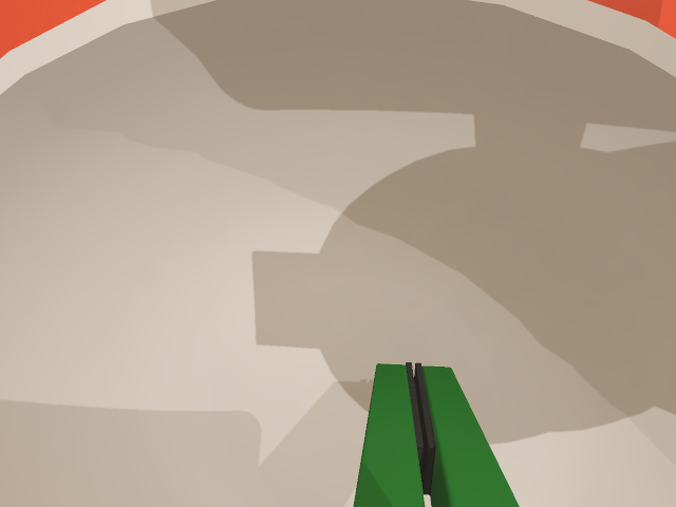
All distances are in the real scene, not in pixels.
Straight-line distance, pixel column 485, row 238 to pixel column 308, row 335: 0.045 m.
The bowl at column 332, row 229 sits 0.099 m from the camera.
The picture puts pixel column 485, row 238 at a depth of 0.092 m.
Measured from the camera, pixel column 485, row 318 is 0.101 m away.
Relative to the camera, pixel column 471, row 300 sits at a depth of 0.101 m.
